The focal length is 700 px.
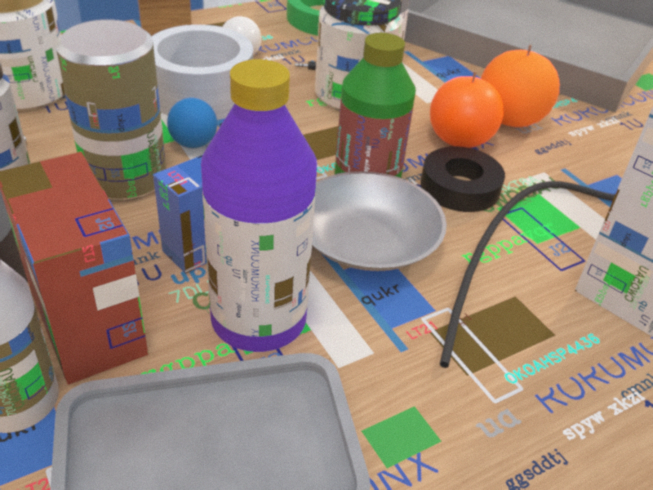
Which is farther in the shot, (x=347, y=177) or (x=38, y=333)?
(x=347, y=177)

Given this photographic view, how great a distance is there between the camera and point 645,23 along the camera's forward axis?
0.878 metres

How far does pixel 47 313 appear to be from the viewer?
1.228 feet

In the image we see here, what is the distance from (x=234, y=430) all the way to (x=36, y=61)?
0.394m

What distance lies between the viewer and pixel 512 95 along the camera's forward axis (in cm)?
63.0

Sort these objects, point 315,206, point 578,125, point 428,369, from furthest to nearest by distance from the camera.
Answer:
point 578,125, point 315,206, point 428,369

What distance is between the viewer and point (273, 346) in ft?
1.457

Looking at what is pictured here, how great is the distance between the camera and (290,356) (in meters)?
0.429

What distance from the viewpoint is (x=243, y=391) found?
41.8 cm

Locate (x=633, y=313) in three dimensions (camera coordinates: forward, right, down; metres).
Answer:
(0.479, 0.210, 0.047)

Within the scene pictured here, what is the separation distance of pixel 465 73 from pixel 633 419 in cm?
43.8

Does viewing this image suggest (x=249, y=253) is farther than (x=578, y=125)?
No

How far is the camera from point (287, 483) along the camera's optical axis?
0.375 m

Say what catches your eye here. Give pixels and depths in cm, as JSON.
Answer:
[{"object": "can", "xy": [114, 104], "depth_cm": 49.0}, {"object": "bottle", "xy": [259, 213], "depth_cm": 37.0}]

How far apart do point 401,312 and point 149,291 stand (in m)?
0.172

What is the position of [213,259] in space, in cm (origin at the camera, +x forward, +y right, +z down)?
(40.9, -6.6, 0.8)

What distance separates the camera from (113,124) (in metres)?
0.500

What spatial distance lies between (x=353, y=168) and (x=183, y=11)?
1.016ft
